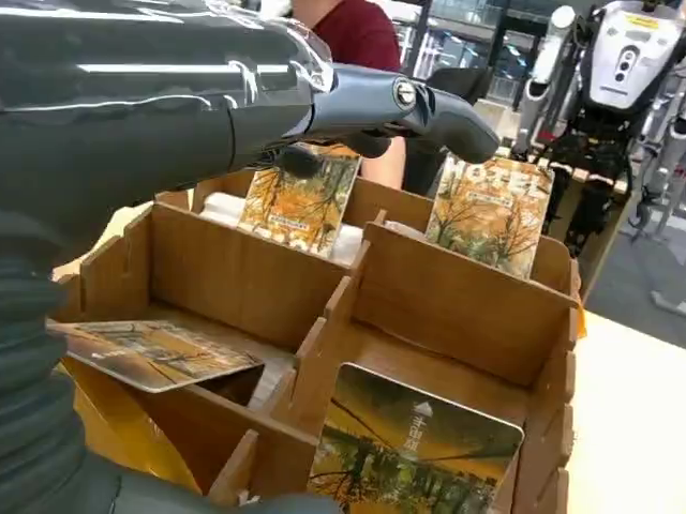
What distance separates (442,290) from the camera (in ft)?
0.71

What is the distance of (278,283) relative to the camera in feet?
0.71

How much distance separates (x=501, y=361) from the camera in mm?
221

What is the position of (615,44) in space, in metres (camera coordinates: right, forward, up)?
(0.952, 1.558, 0.743)

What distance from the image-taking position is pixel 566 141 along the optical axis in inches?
71.36

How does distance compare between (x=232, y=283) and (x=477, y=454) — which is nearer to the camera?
(x=477, y=454)

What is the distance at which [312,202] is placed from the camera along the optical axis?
241 millimetres

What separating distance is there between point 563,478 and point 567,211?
1.97 meters

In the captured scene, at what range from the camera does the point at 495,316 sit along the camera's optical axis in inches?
8.40

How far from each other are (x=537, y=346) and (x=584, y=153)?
1.83 m

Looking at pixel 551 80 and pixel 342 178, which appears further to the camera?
pixel 551 80

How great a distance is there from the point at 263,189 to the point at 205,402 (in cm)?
12.7

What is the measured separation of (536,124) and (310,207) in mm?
1895

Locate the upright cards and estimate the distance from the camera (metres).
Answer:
(302,198), 0.243 metres

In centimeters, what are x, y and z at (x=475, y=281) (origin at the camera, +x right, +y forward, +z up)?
(6.1, 21.0, -1.1)

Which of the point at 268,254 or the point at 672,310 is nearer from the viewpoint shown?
the point at 268,254

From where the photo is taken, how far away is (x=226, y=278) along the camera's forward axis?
0.727 ft

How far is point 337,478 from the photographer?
0.14 metres
